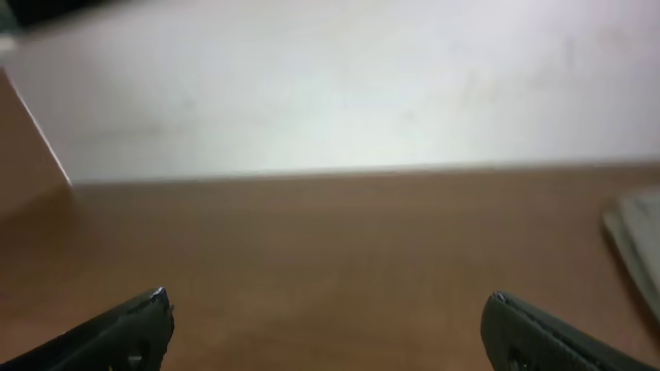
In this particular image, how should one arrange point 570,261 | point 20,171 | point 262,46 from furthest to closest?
point 20,171 → point 262,46 → point 570,261

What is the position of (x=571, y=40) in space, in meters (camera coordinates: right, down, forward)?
(0.341, -0.200, 0.461)

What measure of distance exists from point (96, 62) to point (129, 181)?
0.953 feet

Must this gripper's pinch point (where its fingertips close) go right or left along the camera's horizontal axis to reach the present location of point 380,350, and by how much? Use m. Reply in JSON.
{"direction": "right", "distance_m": 0.047}

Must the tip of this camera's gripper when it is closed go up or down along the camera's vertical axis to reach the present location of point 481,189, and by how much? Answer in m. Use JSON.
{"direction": "up", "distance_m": 0.027}

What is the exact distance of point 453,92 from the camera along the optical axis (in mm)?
541

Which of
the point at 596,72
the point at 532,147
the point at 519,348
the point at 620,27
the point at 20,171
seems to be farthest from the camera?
the point at 20,171

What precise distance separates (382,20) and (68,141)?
2.886 feet

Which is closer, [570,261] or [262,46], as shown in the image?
[570,261]

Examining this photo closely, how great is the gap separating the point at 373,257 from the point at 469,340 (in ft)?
0.488

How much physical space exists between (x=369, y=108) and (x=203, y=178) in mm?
423

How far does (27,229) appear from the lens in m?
0.693

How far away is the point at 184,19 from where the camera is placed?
2.082ft

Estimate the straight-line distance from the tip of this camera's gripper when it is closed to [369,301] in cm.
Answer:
27.1

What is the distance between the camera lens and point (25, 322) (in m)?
0.419

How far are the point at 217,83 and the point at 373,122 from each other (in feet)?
1.069

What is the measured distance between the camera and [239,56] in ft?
2.071

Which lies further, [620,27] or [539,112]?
[539,112]

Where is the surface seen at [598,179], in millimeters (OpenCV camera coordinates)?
(386, -6, 471)

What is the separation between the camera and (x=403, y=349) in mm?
290

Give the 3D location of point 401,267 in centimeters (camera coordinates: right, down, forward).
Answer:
(8.6, 9.6, 38.6)

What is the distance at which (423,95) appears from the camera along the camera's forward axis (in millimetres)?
558

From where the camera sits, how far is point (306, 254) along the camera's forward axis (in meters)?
0.442

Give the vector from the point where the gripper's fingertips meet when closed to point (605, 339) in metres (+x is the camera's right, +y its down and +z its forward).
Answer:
(0.223, 0.089, 0.170)

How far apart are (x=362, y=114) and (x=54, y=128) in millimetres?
846

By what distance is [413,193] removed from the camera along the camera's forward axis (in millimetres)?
537
